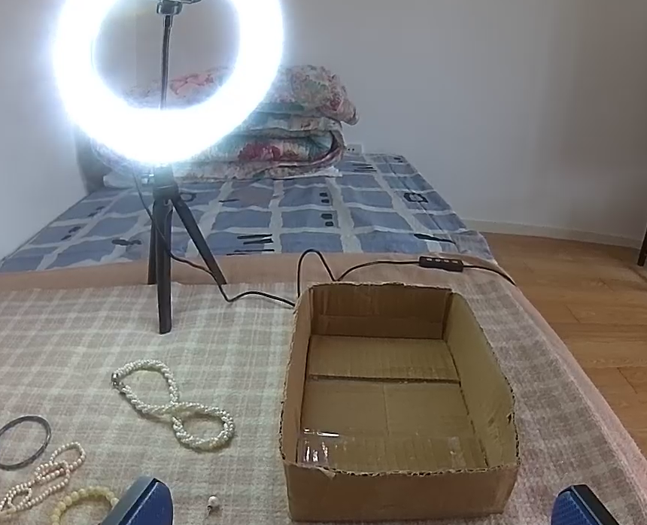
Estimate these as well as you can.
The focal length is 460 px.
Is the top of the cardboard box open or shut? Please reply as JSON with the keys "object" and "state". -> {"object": "cardboard box", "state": "open"}
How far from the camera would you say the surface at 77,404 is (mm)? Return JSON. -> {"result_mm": 404}
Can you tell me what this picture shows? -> A cardboard box and some beaded jewelry lie on a checked cloth in front of a glowing ring light, with a bed and folded bedding behind.
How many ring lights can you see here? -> There is one ring light.
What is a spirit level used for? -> A spirit level is used to check whether a surface is perfectly horizontal or vertical.
